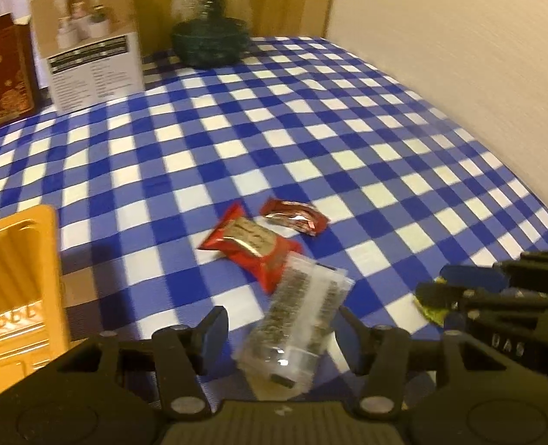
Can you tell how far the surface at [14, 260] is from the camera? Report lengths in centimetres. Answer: 17.0
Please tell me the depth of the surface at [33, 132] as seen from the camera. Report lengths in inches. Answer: 13.0
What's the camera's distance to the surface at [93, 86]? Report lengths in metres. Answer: 0.357
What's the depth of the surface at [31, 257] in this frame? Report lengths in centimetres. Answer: 17.6
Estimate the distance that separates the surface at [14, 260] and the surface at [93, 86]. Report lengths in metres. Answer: 0.287
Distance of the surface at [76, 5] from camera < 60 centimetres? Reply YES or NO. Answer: YES
